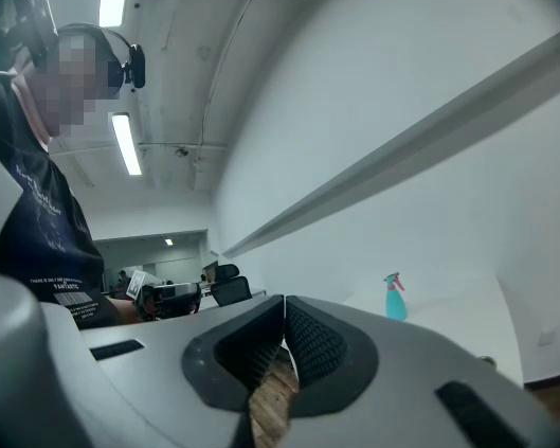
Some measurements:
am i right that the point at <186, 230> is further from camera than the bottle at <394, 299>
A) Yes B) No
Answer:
A
